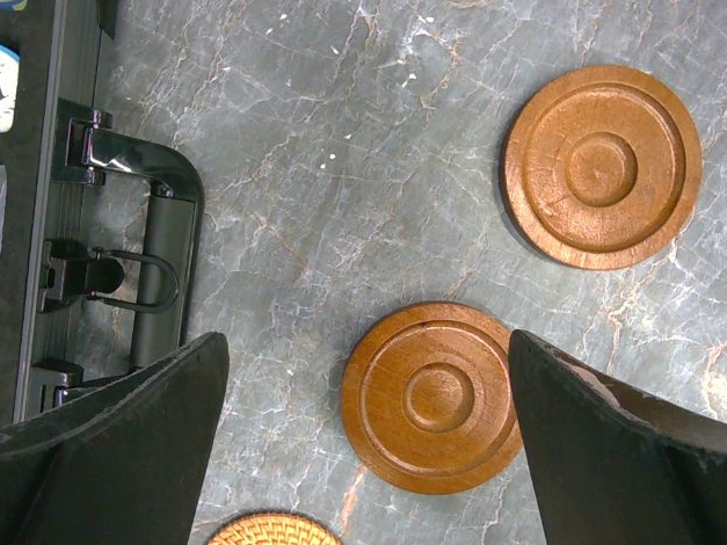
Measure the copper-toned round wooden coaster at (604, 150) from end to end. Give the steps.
Real span ≈ 10.7 cm
Endpoints: (596, 267), (609, 66)
Span in pixels = √((609 - 596)² + (267 - 66)²) = 201 px
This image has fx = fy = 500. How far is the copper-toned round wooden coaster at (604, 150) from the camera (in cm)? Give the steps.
Distance = focal length × real span / span in pixels = 500 × 10.7 / 201 = 26.6 cm
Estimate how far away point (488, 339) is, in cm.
27.5
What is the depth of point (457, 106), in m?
0.27
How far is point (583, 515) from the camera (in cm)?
9.6
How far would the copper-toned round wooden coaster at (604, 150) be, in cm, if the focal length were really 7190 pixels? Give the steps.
Distance = focal length × real span / span in pixels = 7190 × 10.7 / 201 = 382.8 cm
